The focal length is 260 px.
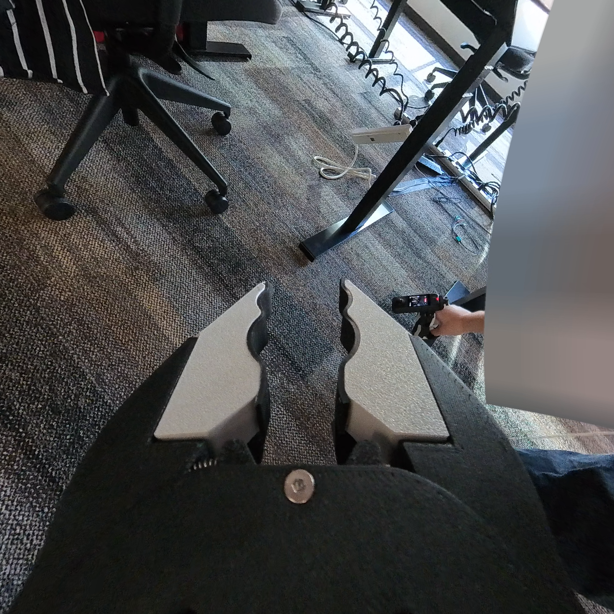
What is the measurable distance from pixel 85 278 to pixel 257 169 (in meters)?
0.676

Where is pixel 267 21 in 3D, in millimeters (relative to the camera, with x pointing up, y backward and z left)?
(624, -563, 86)

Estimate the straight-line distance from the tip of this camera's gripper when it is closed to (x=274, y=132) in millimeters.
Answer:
1219

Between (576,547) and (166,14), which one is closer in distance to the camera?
(576,547)

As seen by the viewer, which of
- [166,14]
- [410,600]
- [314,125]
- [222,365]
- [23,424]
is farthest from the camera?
[314,125]

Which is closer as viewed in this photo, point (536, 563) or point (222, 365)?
point (536, 563)

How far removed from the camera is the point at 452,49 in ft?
9.016

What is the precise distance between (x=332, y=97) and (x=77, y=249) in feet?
4.881

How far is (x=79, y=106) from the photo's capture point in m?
0.796

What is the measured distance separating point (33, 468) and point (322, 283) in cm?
77.3

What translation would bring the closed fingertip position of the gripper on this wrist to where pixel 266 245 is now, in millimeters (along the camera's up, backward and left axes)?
(189, -699, 133)

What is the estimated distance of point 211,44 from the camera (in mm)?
1155

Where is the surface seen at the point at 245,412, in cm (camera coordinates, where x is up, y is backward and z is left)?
(-2.8, -6.9, 1.7)

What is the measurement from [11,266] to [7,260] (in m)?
0.019

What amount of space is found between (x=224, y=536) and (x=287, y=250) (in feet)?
2.833

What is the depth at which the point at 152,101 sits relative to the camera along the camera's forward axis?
2.189 feet

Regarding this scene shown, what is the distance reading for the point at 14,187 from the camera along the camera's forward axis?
63.2 centimetres

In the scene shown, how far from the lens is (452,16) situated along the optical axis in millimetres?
2619

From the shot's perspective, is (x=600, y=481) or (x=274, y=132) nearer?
(x=600, y=481)

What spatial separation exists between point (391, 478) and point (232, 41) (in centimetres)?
187.9

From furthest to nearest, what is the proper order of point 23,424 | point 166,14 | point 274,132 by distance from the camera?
point 274,132
point 23,424
point 166,14

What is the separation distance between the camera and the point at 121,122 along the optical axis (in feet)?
2.718

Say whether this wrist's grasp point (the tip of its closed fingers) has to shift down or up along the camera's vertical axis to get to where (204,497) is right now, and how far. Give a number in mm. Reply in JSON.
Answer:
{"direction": "down", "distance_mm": 50}

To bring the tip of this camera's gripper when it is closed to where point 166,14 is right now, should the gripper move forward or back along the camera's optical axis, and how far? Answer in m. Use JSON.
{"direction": "forward", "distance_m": 0.261}

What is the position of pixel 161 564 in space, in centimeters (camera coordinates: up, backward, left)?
(-4.1, -4.1, 2.3)

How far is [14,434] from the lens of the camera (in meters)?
0.468

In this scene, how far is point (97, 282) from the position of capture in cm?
61.8
